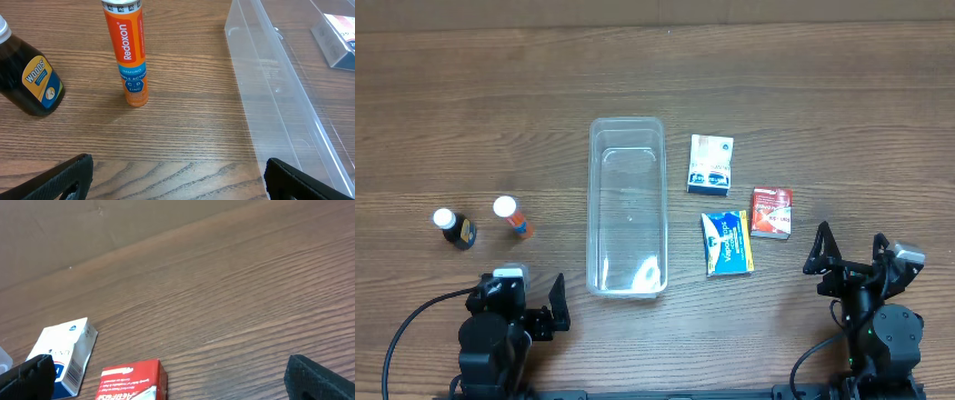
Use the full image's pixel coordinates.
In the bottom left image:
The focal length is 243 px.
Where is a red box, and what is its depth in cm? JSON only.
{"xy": [128, 389], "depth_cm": 24.9}
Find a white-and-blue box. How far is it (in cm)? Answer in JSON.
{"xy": [64, 348], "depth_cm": 32.0}
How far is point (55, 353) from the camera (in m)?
0.318
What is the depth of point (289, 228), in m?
0.452
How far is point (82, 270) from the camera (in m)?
0.590
